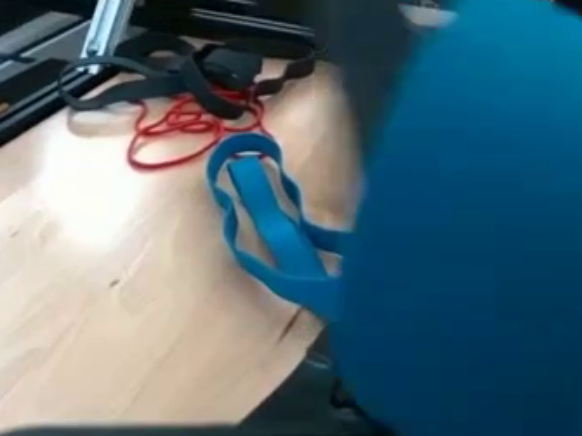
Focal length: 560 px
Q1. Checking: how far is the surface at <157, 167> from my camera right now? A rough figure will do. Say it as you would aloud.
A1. Three hundred fifty-nine millimetres.

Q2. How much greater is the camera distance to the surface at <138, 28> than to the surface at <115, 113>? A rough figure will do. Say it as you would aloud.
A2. One hundred sixteen millimetres.

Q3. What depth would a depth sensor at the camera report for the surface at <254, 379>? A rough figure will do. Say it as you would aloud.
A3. Two hundred thirty-two millimetres.

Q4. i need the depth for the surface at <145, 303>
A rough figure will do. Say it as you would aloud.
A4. Two hundred sixty-five millimetres.

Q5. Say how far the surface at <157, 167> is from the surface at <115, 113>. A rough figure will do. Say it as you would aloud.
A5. Eighty-three millimetres.

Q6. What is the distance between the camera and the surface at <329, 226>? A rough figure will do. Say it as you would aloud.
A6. Three hundred nine millimetres.

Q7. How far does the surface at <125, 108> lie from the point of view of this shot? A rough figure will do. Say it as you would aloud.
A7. Four hundred twenty millimetres.

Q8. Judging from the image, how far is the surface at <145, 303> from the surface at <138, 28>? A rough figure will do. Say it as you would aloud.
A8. Three hundred fifty millimetres.

